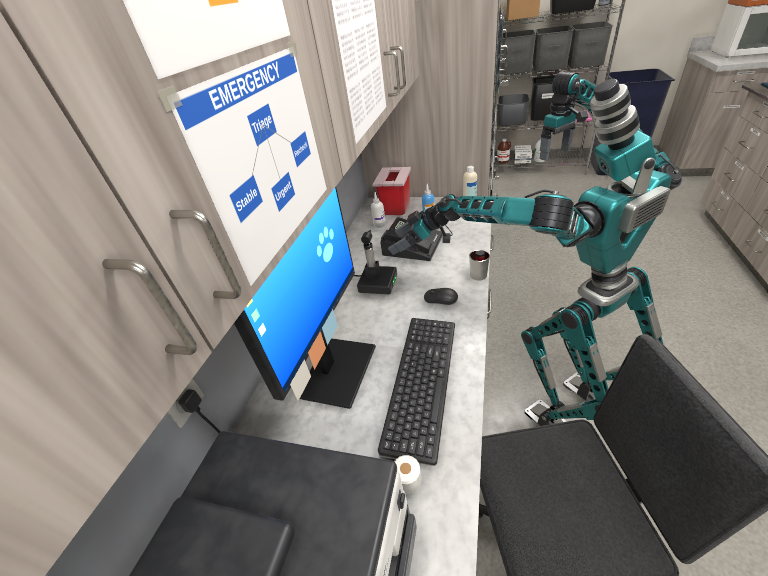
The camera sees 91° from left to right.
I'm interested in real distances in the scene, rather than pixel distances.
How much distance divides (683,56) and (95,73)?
181.87 inches

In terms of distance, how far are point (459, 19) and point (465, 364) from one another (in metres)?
1.247

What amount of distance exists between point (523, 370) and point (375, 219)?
1.169 meters

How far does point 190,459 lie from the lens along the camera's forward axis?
832 millimetres

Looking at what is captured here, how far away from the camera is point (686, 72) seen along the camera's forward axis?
10.982 feet

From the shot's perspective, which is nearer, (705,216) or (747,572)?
(747,572)

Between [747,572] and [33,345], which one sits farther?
[747,572]

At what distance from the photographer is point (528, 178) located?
383.8cm

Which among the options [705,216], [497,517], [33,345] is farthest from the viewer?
[705,216]

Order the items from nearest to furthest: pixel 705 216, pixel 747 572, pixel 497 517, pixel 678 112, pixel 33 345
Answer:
1. pixel 33 345
2. pixel 497 517
3. pixel 747 572
4. pixel 705 216
5. pixel 678 112

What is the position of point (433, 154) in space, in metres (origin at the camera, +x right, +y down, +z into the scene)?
(0.227, -0.611, 1.720)

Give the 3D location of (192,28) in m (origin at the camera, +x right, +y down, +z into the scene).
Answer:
(-0.186, -0.252, 0.366)

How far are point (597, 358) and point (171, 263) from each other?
1388 millimetres

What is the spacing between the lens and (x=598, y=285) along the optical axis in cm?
132.6

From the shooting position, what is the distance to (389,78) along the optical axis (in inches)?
41.53

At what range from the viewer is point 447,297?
3.949 feet

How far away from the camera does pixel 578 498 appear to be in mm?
1125

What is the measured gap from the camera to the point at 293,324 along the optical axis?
79.9cm

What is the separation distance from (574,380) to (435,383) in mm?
1291

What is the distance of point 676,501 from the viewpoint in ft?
3.109

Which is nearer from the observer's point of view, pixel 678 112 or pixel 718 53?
pixel 718 53

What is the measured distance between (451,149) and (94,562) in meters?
1.706

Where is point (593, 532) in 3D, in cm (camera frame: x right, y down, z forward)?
(58.4, 68.1, 104.7)
